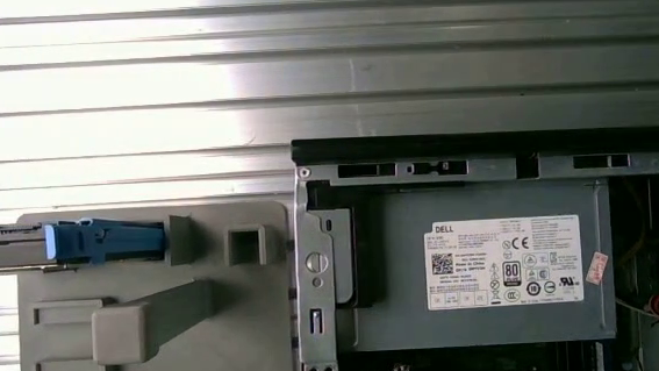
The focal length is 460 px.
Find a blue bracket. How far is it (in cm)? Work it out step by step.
Position in the image: (95, 241)
Edge pixels: (104, 220), (104, 263)
Size in pixels = 263 - 220 = 43 px
Real size ≈ 2.4 cm
Depth = focal length × real size / size in pixels = 460 × 2.4 / 43 = 25.7 cm
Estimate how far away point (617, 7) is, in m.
0.389
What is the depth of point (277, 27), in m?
0.383
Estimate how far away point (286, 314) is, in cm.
37.1
